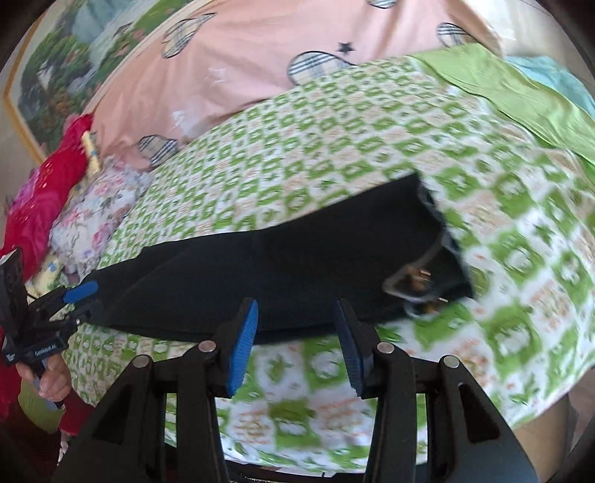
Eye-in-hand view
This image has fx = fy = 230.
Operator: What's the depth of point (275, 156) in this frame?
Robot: Roughly 40.4 centimeters from the viewpoint.
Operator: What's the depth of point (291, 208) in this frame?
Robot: Roughly 27.7 centimeters from the viewpoint.
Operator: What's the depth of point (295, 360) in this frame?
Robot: Roughly 15.6 centimeters from the viewpoint.
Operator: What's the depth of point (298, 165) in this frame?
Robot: Roughly 34.9 centimeters from the viewpoint.
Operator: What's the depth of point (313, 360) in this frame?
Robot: Roughly 14.8 centimeters from the viewpoint.
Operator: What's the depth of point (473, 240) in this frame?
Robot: Roughly 13.4 centimeters from the viewpoint.
